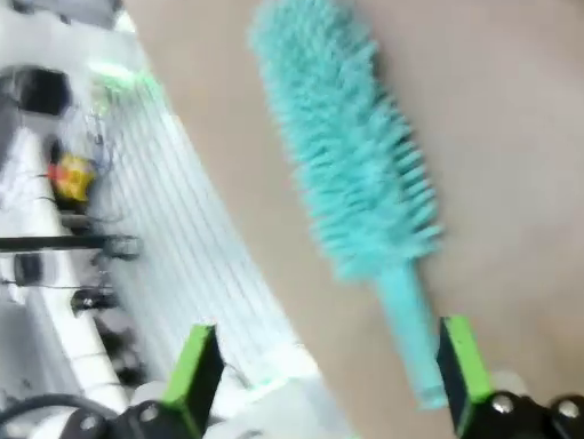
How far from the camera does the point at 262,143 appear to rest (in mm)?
451

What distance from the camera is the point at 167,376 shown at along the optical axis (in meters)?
0.79

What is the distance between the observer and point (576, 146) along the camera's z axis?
0.890ft

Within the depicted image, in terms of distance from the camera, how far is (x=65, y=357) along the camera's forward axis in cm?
86.2

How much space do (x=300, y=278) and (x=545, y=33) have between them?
335 mm

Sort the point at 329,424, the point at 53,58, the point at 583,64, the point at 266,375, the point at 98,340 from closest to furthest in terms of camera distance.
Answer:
the point at 583,64, the point at 329,424, the point at 266,375, the point at 53,58, the point at 98,340

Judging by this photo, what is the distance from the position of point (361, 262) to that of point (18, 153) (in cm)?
110.6

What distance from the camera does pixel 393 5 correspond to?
359mm

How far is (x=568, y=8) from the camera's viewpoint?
0.26 meters

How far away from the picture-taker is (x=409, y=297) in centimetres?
33.9

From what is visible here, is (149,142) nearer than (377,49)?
No

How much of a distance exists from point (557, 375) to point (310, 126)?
30.6cm

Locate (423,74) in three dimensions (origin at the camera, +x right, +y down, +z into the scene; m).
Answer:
(0.118, -0.131, 0.346)

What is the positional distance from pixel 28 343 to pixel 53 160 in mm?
503

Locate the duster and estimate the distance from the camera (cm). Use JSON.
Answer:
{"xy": [345, 140], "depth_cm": 34.3}

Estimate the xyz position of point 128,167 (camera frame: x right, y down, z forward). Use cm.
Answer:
(-35.5, -11.1, 84.6)

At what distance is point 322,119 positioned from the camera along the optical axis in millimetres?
349

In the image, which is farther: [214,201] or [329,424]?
[214,201]
